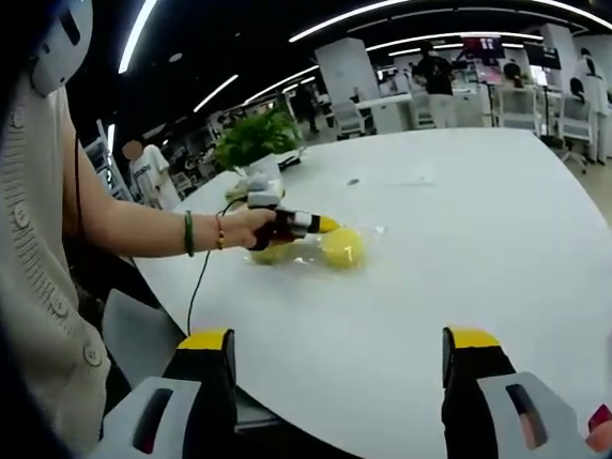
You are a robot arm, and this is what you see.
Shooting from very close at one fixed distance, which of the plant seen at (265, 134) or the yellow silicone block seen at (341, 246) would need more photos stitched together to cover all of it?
the plant

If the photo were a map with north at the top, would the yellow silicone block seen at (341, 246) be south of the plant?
yes

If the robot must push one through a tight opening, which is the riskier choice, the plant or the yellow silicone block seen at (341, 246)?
the plant

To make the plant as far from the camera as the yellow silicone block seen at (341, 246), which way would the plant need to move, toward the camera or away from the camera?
toward the camera

